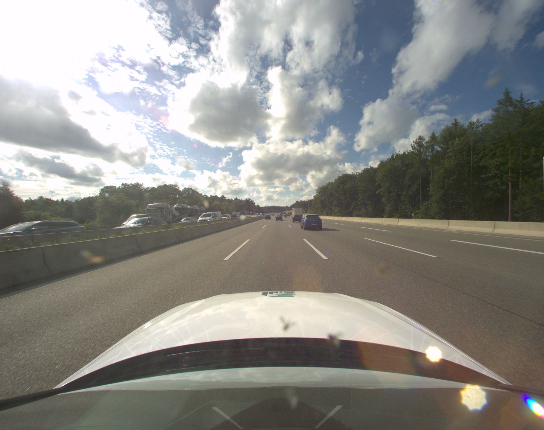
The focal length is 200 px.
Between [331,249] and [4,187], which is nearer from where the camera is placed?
[331,249]

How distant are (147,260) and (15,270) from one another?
293cm

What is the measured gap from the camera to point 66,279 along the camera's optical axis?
523 centimetres

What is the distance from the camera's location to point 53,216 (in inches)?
1452

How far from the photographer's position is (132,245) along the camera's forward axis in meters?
8.69

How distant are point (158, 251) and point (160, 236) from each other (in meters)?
2.18

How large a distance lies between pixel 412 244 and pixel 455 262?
3.99 meters

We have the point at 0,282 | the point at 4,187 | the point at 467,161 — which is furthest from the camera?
the point at 467,161

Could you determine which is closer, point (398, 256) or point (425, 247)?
point (398, 256)

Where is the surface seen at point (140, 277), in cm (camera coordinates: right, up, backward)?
(-347, -161, -522)

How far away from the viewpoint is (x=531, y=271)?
16.4ft

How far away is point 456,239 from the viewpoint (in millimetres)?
11248

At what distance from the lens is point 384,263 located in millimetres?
6070

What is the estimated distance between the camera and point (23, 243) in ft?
19.8

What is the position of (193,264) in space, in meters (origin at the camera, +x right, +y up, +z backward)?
(-2.65, -1.61, -6.54)

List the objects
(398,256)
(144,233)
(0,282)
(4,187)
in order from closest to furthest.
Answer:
(0,282) < (398,256) < (144,233) < (4,187)

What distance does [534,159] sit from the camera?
36668mm

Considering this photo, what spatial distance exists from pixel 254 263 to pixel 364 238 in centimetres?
834

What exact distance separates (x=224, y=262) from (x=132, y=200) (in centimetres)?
6121

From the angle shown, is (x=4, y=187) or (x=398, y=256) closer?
(x=398, y=256)

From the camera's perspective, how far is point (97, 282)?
4902 millimetres

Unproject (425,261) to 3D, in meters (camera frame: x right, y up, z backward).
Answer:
(4.62, -1.46, -6.27)

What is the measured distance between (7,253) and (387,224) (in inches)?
1154
